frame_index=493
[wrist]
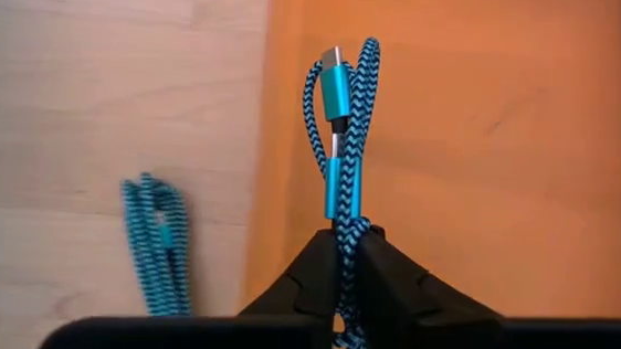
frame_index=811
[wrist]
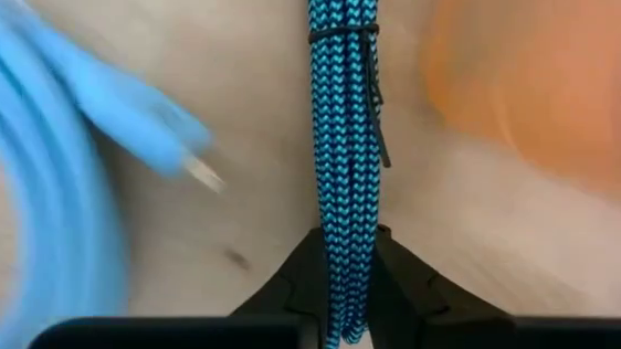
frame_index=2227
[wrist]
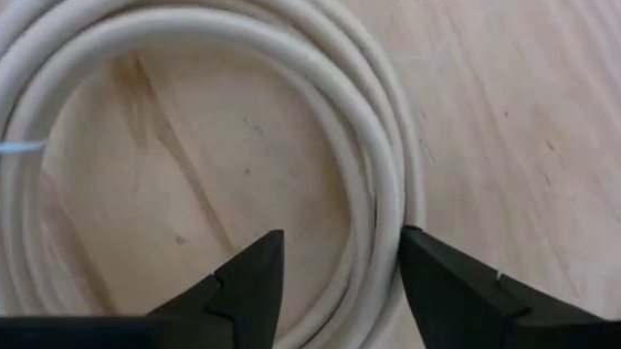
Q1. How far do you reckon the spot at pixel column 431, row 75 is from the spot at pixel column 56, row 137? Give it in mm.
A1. 106

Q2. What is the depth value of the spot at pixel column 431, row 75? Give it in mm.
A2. 96

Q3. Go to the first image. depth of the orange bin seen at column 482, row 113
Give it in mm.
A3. 172

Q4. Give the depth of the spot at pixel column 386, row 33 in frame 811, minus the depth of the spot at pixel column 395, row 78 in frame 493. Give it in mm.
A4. -74

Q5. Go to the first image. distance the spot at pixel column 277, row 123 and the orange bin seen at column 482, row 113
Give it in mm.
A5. 98

